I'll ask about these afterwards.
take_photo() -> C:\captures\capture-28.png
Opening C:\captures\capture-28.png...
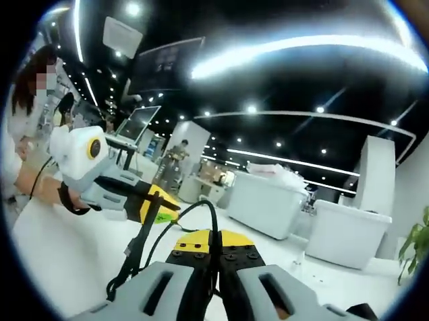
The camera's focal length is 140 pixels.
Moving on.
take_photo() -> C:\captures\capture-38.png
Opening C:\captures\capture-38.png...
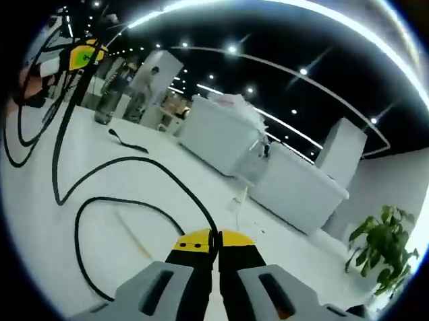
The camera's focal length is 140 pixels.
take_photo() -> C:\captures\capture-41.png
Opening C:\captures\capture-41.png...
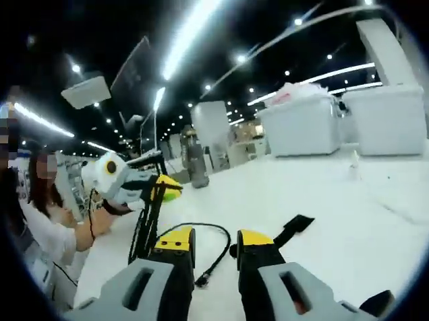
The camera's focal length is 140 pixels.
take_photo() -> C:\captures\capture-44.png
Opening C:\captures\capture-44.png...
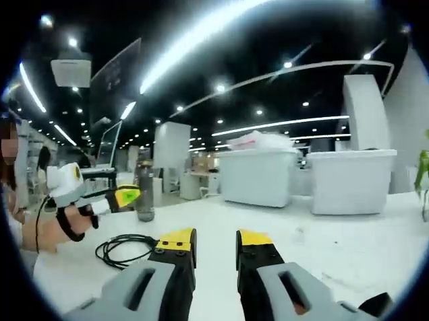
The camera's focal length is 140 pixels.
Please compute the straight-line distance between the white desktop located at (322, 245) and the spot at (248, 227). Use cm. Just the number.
24

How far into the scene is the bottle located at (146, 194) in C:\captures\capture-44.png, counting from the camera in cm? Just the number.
45

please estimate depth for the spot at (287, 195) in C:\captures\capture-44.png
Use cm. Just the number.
58

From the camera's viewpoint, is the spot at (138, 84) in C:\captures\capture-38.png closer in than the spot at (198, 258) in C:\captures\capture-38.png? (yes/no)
no

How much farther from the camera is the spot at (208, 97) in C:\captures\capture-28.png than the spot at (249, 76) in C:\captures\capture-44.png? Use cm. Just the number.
102

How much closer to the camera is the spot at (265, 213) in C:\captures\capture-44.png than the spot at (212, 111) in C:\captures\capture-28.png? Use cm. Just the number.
379

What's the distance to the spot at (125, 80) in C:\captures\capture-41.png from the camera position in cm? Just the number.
72

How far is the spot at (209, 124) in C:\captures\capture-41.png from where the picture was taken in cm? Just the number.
527

